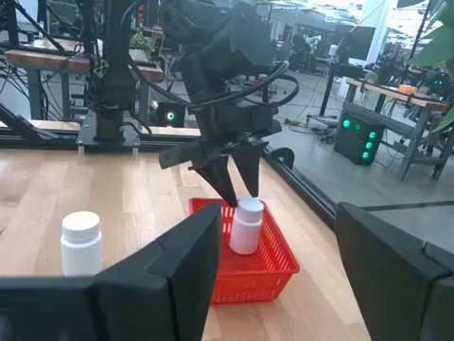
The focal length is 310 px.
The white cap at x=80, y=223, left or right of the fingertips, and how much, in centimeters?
Looks like 19.2cm left.
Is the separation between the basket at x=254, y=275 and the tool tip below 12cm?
No
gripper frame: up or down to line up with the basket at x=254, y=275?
You'd move down.
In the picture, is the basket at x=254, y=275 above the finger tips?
No.
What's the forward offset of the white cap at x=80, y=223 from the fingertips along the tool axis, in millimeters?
189mm forward.
